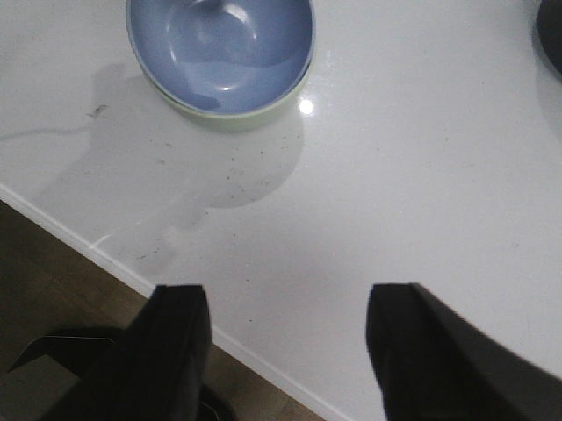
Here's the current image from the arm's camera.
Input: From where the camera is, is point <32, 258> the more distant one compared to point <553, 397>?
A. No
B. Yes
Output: B.
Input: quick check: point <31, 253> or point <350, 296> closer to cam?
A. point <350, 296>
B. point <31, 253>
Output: A.
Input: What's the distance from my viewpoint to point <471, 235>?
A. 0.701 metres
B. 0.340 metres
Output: B.
